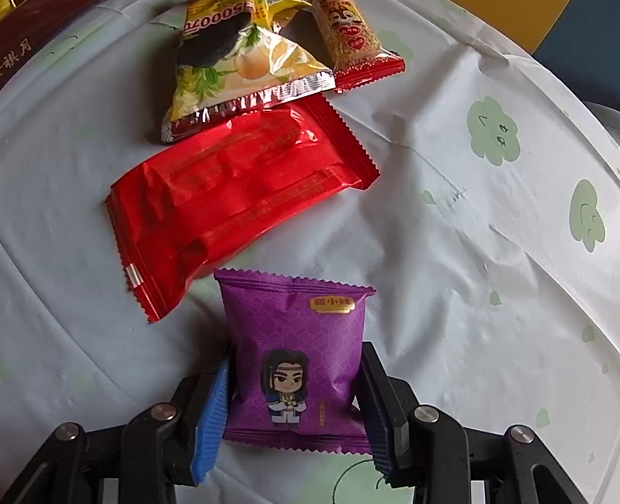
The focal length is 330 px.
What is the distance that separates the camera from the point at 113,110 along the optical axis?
0.480 ft

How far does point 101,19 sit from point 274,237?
0.787 feet

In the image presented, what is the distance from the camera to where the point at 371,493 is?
107mm

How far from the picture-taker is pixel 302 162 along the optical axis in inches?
5.36

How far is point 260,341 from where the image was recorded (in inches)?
3.84

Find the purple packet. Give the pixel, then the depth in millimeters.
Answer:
[296, 361], 95 millimeters

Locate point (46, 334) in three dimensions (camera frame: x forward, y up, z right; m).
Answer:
(0.105, -0.034, -0.112)

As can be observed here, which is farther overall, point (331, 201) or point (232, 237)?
point (331, 201)

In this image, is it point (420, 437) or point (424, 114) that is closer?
point (420, 437)

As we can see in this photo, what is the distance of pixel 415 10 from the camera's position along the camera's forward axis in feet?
0.72

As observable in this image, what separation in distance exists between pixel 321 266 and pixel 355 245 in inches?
0.71

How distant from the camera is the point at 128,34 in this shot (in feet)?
0.56

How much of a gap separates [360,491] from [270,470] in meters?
0.04

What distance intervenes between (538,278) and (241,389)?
0.16m

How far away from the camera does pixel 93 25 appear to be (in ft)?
0.57

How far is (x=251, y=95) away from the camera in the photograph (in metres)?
0.14

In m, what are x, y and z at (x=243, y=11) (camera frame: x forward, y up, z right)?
(0.123, 0.113, -0.029)

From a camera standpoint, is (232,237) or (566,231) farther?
(566,231)
